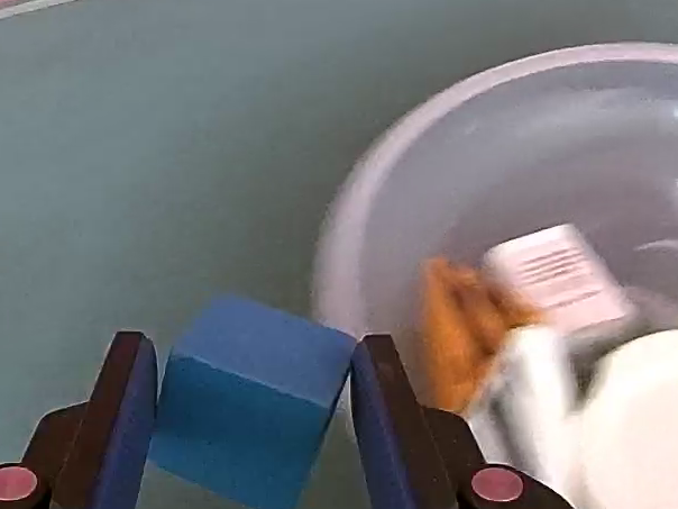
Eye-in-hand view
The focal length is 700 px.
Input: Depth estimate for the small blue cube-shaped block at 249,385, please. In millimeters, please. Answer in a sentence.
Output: Relative to the camera, the small blue cube-shaped block at 249,385 sits at a depth of 112mm.
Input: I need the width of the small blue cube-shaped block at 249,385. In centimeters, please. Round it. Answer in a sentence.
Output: The estimated width of the small blue cube-shaped block at 249,385 is 3cm.
